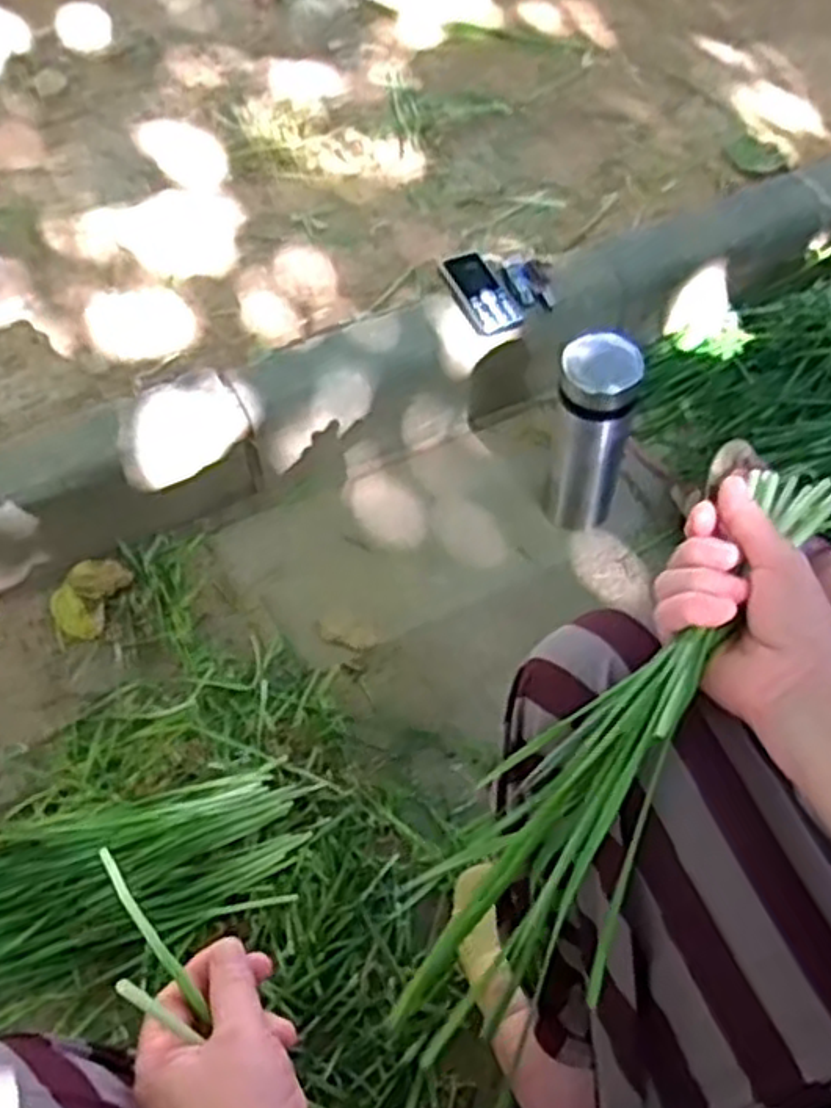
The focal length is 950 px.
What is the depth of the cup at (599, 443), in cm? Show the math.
Endpoints: (604, 331), (587, 529)
Real size ~ 22.4 cm
Size in pixels = sqrt((604 - 587)**2 + (529 - 331)**2) = 199 px
Distance from the camera = focal length * real size / size in pixels = 950 * 22.4 / 199 = 106.9 cm
